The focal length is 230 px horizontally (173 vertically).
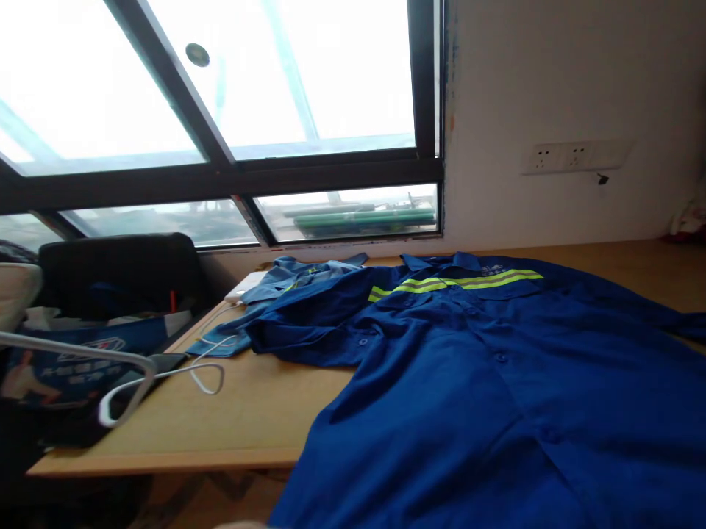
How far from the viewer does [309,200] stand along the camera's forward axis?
1392mm

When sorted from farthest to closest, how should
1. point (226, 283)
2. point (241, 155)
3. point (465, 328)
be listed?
point (226, 283)
point (241, 155)
point (465, 328)

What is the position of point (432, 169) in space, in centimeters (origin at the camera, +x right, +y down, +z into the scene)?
(21.2, -34.2, 58.6)

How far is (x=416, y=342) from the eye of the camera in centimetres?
39.0

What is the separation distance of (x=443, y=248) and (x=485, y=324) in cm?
38.9

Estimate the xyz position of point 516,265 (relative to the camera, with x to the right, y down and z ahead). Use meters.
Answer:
(0.444, 0.003, 0.548)

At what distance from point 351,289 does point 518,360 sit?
1.142 ft

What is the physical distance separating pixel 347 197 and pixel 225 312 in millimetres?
994

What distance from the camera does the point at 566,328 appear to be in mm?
317

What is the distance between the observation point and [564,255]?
54.8 centimetres

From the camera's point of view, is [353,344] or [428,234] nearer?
[353,344]

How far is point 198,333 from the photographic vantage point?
1.882 feet

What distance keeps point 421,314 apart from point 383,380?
0.191m

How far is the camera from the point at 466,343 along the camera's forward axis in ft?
1.150

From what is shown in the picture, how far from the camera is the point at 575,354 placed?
0.865ft

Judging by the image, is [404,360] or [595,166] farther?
[595,166]

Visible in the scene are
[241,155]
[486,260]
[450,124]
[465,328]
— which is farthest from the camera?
[241,155]

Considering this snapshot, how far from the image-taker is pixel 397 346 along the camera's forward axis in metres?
0.386

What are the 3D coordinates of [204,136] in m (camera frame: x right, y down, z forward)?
(-0.341, -0.399, 0.619)

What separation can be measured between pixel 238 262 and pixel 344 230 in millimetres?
377

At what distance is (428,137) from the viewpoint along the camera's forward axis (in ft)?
1.776

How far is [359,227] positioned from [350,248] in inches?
3.91

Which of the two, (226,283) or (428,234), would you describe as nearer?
(428,234)
